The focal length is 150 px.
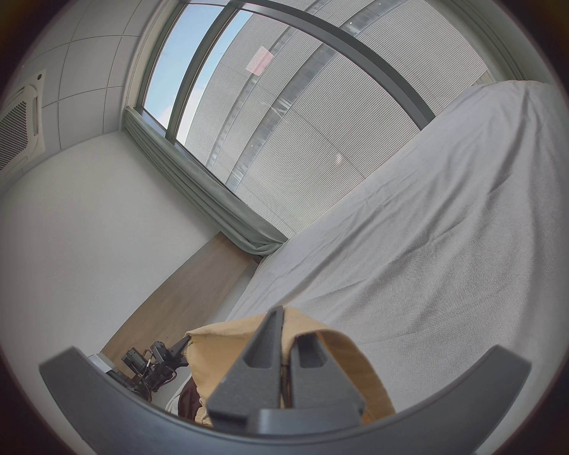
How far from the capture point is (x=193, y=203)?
127.1 cm

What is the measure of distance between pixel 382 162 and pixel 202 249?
1454mm

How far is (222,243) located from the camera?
1289 millimetres

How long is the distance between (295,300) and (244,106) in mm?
1265

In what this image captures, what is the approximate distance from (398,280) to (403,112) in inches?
39.72

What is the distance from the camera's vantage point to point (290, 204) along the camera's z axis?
1.20 m

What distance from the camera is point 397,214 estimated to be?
356 mm

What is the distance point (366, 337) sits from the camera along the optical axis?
19.8cm

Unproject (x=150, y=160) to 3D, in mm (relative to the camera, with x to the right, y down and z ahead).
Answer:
(-1484, -744, 1279)

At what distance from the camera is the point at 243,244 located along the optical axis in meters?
1.28

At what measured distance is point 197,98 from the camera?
3.259 ft

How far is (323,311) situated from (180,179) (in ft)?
4.92

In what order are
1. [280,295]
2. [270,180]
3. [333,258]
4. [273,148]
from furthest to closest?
[270,180]
[273,148]
[280,295]
[333,258]

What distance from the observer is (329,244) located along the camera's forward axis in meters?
0.58

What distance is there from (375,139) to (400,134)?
0.17 m

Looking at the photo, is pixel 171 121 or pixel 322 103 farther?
pixel 171 121

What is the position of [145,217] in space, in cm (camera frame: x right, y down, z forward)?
(-116.0, -8.3, 101.4)

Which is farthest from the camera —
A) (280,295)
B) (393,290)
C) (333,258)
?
(280,295)

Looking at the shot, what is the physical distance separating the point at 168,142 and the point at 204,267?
1227 mm

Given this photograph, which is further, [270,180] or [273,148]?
[270,180]

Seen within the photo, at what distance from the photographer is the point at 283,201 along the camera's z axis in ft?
3.98

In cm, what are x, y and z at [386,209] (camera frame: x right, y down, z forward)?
(31.5, -5.6, 41.7)

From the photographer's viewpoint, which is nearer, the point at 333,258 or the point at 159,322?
the point at 333,258
